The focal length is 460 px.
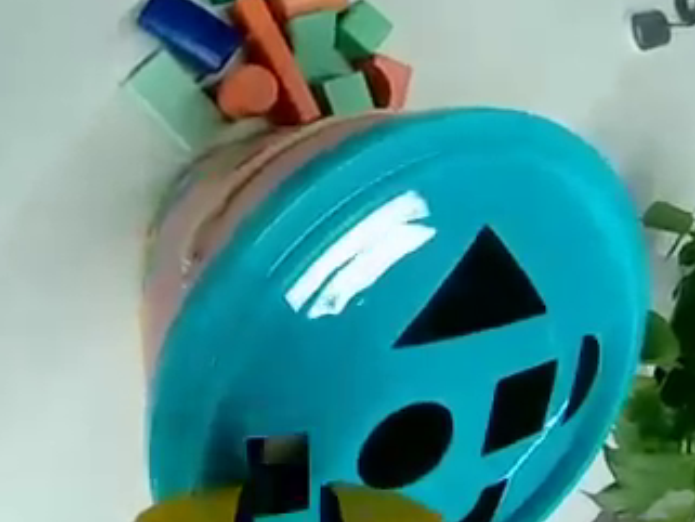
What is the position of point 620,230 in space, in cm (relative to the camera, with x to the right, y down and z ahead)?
(9.8, -1.1, 14.1)

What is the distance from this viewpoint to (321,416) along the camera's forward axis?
11.6cm

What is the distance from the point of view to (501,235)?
0.125m

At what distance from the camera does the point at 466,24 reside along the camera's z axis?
12.84 inches

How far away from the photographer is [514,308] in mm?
136

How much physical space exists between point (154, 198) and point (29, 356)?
138 millimetres

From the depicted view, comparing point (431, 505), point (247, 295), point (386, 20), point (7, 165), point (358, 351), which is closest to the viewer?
point (247, 295)

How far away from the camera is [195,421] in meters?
0.095

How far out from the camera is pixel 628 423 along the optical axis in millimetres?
325

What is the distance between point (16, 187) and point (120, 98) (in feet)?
0.279

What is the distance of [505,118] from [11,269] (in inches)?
10.95

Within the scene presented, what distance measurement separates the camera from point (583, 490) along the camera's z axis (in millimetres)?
608

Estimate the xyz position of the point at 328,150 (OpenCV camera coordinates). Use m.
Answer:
(-0.004, -0.026, 0.103)

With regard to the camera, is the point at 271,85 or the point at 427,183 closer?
the point at 427,183

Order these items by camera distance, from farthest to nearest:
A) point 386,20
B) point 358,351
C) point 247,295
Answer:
point 386,20 → point 358,351 → point 247,295

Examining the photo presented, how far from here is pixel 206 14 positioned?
0.223 m

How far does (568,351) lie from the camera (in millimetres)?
157

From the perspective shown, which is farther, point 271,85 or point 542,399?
point 271,85

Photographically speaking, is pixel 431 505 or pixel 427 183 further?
pixel 431 505

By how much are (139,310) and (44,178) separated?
4.16 inches

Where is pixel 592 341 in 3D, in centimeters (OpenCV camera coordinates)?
(10.0, 3.0, 16.2)

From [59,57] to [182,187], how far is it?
0.118m

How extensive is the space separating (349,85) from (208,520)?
24.7cm
